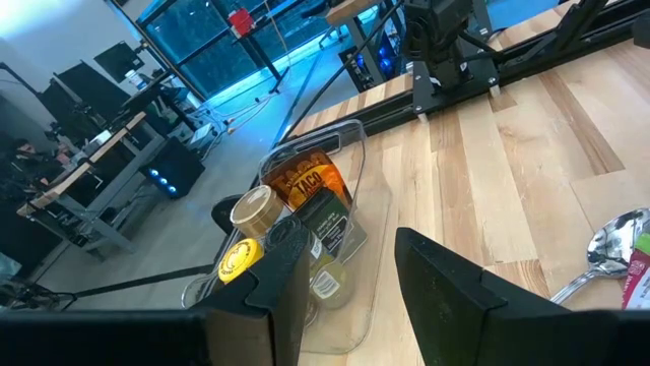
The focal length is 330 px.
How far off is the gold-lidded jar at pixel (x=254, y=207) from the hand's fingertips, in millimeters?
From the end effector fingertips to the gold-lidded jar at pixel (x=254, y=207) it is 274 millimeters.
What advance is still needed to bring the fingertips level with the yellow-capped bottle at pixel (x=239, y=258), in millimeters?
In the pointing direction, the distance still to close between the jaws and the yellow-capped bottle at pixel (x=239, y=258) is 172 millimeters.
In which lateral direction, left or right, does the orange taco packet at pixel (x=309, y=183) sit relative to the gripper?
Relative to the gripper, the orange taco packet at pixel (x=309, y=183) is on the left.
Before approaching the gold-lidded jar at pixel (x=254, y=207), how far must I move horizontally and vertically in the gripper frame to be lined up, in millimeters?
The alignment correction needed for the gold-lidded jar at pixel (x=254, y=207) in the tool frame is 92 millimeters left and 93 millimeters down.
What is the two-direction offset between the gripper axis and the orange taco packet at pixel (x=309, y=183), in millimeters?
To center the orange taco packet at pixel (x=309, y=183) on the tool axis, the gripper moves 33 millimeters left and 82 millimeters down.
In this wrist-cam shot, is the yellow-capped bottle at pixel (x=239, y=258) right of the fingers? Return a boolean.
False
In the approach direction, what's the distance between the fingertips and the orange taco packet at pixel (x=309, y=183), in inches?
The approach-axis offset between the TCP and the orange taco packet at pixel (x=309, y=183) is 11 inches.
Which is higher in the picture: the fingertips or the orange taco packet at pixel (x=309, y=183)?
In the picture, the orange taco packet at pixel (x=309, y=183) appears higher than the fingertips.
